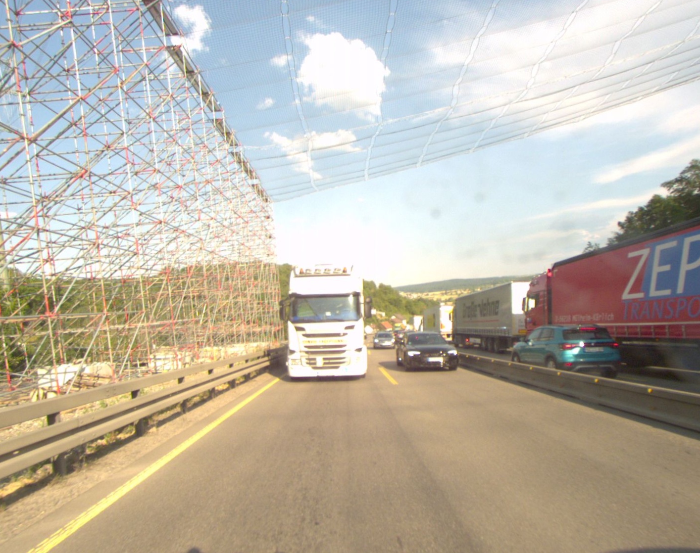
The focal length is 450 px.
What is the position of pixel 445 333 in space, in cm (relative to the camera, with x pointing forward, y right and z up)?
(4448, 931, -575)

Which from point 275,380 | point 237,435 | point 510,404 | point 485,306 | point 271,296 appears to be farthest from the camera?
point 271,296

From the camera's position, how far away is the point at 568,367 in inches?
456

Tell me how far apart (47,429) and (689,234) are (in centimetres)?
1355

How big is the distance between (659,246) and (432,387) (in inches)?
275

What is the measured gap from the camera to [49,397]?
37.7 feet

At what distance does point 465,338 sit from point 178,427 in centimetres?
2880

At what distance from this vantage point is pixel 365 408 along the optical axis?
30.5 ft

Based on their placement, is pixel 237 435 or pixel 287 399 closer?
pixel 237 435

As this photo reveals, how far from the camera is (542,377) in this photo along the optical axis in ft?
35.5

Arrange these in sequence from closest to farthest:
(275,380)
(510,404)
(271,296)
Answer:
(510,404)
(275,380)
(271,296)

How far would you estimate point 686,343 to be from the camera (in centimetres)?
1115

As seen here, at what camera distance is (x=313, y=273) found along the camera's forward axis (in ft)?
45.9

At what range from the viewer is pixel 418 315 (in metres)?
77.2

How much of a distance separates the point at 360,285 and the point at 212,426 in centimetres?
972

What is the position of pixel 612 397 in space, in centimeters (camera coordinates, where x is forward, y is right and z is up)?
(812, 476, -222)

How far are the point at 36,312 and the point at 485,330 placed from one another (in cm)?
2413

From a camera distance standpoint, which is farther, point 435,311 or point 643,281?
point 435,311

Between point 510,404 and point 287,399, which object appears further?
point 287,399

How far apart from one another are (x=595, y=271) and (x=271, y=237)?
3829cm

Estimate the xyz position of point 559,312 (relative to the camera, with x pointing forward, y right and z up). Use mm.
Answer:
(17642, 8034, -1450)

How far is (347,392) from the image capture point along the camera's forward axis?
11.8 meters

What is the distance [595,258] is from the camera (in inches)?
606
